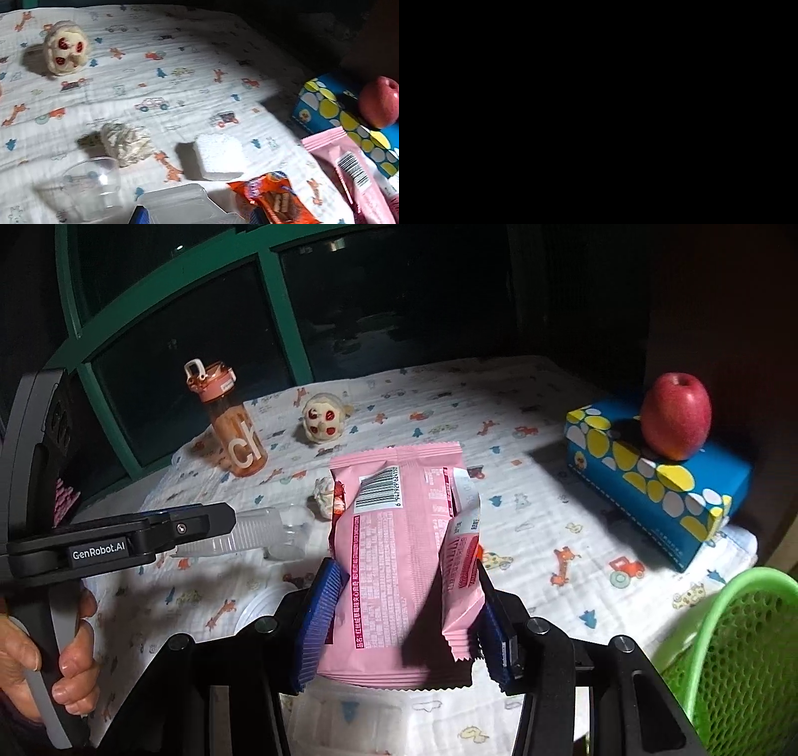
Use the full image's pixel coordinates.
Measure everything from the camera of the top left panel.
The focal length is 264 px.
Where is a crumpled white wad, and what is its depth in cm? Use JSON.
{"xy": [126, 143], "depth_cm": 28.4}
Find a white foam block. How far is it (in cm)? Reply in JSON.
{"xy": [215, 157], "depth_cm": 33.2}
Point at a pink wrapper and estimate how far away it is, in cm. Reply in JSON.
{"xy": [360, 181], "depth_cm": 15.3}
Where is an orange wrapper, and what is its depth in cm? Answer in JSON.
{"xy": [277, 209], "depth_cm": 26.1}
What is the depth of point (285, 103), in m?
0.51
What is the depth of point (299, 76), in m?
0.61
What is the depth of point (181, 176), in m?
0.33
